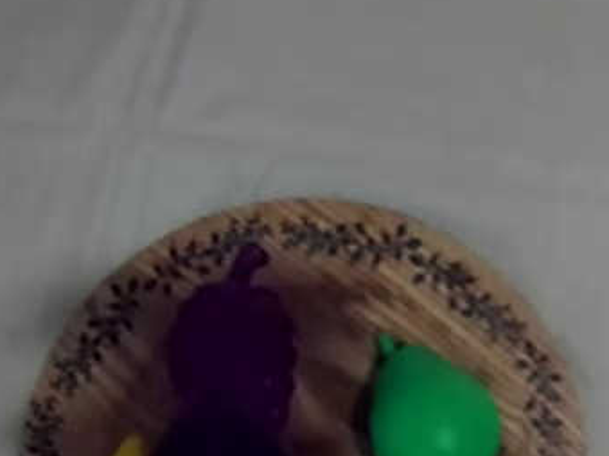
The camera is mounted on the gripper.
Input: The surface at (x=254, y=377) is how far from the camera? Roughly is fine. Reply in plain English.
Output: Somewhere near 33 centimetres.
Input: the wooden board located at (x=336, y=298) further than 30 centimetres from cam
Output: yes
Input: which is deeper the surface at (x=54, y=144) or the surface at (x=295, y=440)
Reply in plain English.
Output: The farther one is the surface at (x=54, y=144).
Input: What's the distance from my viewpoint to the surface at (x=516, y=325)? Roughly is fine. Reply in plain English.
Output: 38 centimetres or so.
